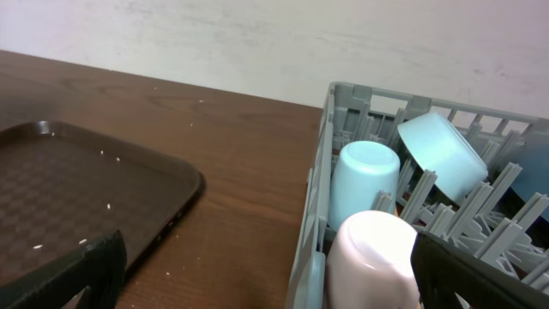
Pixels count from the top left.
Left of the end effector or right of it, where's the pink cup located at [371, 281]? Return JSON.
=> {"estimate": "right"}
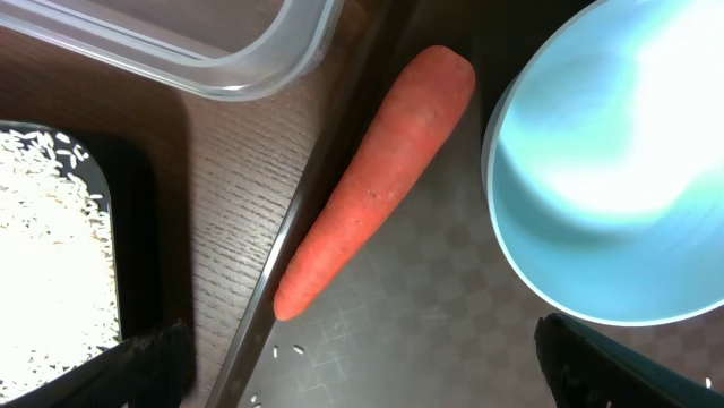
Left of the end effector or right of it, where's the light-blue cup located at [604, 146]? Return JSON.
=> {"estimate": "right"}
